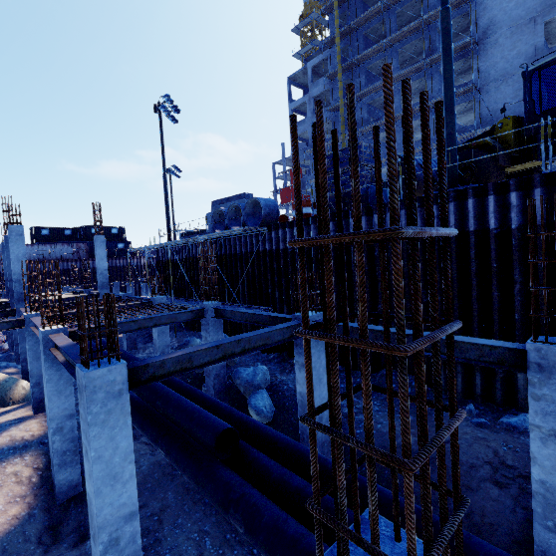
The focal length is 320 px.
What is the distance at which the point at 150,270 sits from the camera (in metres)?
53.8

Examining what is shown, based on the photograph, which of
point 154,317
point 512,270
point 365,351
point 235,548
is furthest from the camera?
point 154,317

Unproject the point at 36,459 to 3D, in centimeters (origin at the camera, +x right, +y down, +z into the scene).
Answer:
(-745, 559, 988)

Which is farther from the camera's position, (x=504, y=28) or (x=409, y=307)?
(x=504, y=28)

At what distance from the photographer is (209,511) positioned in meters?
7.85

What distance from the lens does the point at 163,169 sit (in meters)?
25.4

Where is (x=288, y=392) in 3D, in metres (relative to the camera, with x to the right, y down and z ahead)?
(0.37, 4.17, 11.79)

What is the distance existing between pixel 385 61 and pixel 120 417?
3986 cm

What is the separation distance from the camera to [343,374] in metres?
12.5

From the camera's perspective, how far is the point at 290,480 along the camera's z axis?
631 centimetres

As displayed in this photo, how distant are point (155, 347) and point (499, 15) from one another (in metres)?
37.9

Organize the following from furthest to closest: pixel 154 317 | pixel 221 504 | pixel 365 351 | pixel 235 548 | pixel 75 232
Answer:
1. pixel 75 232
2. pixel 154 317
3. pixel 235 548
4. pixel 221 504
5. pixel 365 351

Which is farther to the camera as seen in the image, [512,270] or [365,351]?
[512,270]

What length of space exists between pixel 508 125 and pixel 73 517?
18.1m

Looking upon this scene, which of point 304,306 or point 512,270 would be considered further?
point 512,270

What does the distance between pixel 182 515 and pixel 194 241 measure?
1568 centimetres

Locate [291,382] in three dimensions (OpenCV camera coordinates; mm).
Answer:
(508, 4014, 12442)

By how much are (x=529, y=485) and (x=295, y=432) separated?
5803mm

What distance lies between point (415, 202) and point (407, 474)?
963 millimetres

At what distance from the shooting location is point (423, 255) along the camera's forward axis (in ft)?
33.8

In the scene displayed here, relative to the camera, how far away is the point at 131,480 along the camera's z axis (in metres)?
5.23

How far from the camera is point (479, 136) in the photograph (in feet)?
40.8

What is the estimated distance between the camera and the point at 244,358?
16407 mm
